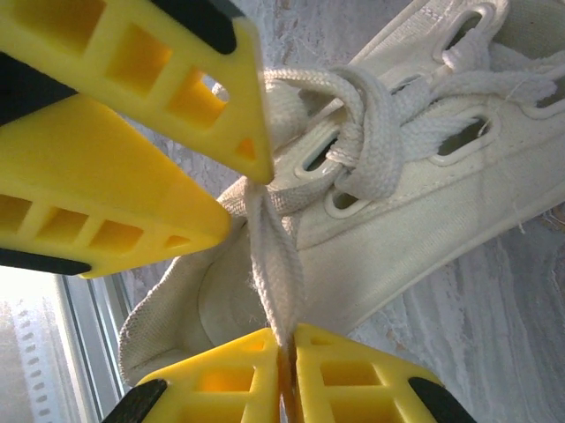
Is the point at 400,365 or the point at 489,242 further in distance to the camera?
the point at 489,242

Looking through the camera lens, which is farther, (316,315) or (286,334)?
(316,315)

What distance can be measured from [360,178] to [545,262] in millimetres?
105

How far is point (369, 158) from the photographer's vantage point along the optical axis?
9.3 centimetres

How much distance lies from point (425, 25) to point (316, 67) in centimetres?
7.6

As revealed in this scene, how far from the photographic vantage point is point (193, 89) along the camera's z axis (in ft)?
0.238

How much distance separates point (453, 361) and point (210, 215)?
133 millimetres

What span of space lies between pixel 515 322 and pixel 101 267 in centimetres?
16.1

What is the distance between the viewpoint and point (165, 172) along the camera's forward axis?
0.101 meters

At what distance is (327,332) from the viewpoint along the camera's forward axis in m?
0.084

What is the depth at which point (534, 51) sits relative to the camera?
4.17 inches

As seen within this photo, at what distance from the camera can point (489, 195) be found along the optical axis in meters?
0.102

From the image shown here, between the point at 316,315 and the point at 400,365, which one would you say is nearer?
the point at 400,365

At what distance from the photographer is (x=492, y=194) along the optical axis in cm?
10.2

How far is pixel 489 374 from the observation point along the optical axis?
150 mm

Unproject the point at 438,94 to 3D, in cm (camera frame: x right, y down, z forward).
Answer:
(4.7, -3.5, 10.3)

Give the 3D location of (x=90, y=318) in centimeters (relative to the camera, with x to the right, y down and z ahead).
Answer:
(-15.3, 8.5, 27.1)
